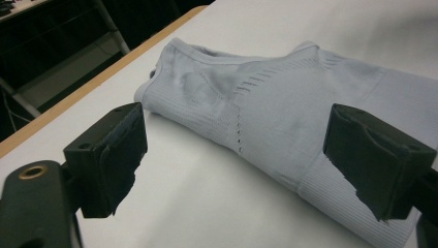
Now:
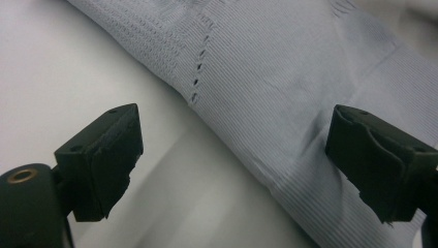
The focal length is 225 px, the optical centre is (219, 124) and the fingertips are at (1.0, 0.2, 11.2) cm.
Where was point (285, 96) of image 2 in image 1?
[290, 135]
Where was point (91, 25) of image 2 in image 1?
[177, 125]
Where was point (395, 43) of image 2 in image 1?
[382, 71]
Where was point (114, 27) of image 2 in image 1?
[190, 123]
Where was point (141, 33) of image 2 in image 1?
[204, 123]
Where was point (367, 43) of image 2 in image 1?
[358, 79]
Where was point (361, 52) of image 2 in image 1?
[353, 86]
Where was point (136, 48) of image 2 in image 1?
[204, 131]
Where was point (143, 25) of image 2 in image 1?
[205, 118]
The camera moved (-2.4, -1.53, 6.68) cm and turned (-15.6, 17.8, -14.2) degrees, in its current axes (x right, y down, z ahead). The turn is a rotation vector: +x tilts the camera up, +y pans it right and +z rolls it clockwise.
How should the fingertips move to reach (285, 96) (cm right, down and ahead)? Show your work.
Match in image 1: (290, 135)
Lens distortion: small
Corrected for the turn = (290, 135) rotated by (15.6, -17.8, 14.2) degrees = (222, 82)
Disparity in x = 222 - 285 = -63 px
Pixels from centre = 222 - 219 = 3 px
Depth = (focal length × move right - pixels from centre × move ahead) / disparity = (225 × (-2.4) - 3 × 6.68) / (-63) = (-540 - 20.04) / (-63) = -560.04 / (-63) = 8.9 cm
Right of the camera = (x - centre x) × depth / focal length = (285 - 219) × 8.9 / 225 = 2.6 cm
Down from the camera = (y - centre y) × depth / focal length = (96 - 124) × 8.9 / 225 = -1.1 cm
Offset = (right, down, depth) - fingertips = (2.6, -1.1, 8.9) - (1.0, 0.2, 11.2) = (1.6, -1.3, -2.3) cm
Between the fingers? no
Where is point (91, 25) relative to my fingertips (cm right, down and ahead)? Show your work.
Match in image 1: (177, 125)
Lens distortion: small, but the shift is too small to rely on once the turn is undone
Depth by eye ≈ 15.5 cm
Right of the camera = (x - centre x) × depth / focal length = (91 - 219) × 15.5 / 225 = -8.8 cm
Down from the camera = (y - centre y) × depth / focal length = (25 - 124) × 15.5 / 225 = -6.8 cm
Offset = (right, down, depth) - fingertips = (-8.8, -6.8, 15.5) - (1.0, 0.2, 11.2) = (-9.8, -7.0, 4.3) cm
Between the fingers? no
